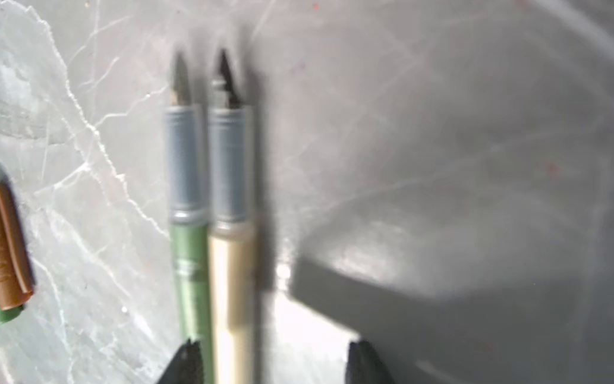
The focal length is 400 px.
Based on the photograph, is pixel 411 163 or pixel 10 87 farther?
pixel 10 87

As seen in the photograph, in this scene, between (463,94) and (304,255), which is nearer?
(463,94)

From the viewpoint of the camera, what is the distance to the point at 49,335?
0.195 meters

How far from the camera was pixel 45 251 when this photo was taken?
0.177m

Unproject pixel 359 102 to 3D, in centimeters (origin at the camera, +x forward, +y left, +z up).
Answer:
(8.9, -1.2, 1.9)

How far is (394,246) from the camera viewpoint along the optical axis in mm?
95

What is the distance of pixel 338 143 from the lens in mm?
94

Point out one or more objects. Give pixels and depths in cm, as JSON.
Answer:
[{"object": "cream-barrelled pen", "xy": [230, 285], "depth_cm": 11.0}, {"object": "green-barrelled pen", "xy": [194, 279], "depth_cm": 11.5}]

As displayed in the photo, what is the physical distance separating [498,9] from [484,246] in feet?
0.140

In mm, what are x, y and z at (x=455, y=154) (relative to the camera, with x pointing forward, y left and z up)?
(83, -29, 8)

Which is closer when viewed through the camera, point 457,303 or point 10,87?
point 457,303

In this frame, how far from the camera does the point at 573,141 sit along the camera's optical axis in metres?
0.073

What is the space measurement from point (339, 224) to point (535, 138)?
1.74 inches

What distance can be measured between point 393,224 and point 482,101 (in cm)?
3.1

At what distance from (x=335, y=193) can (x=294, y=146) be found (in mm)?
15

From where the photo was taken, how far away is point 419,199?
8.9 centimetres

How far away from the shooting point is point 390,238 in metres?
0.094

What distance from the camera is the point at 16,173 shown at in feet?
0.573
